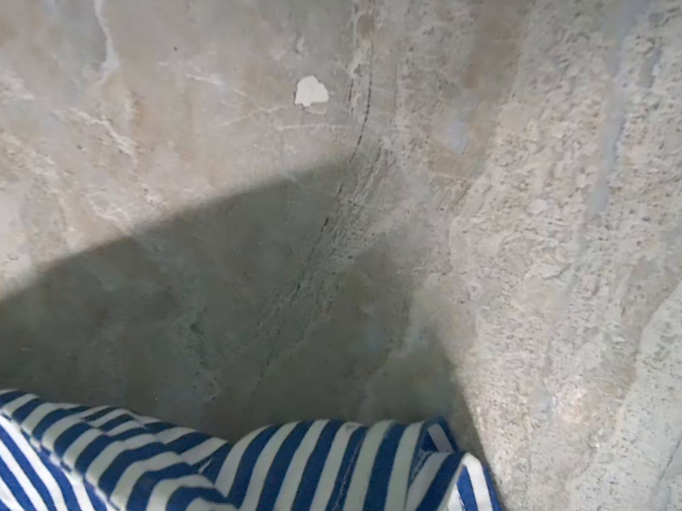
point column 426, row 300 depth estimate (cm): 15.2
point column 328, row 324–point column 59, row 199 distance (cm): 8.7
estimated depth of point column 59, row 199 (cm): 15.5
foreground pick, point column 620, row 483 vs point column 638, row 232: point column 638, row 232
